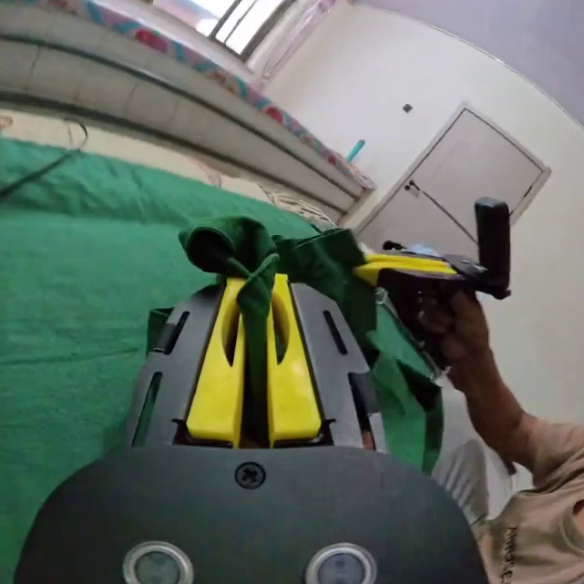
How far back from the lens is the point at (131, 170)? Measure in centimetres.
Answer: Around 43.2cm
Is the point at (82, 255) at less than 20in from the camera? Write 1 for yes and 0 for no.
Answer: 1
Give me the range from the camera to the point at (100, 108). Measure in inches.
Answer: Around 28.7in
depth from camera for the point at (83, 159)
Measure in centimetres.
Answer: Around 34.4cm
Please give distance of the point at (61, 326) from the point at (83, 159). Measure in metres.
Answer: Around 0.374m
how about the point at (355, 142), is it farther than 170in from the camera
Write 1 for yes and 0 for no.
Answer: 0
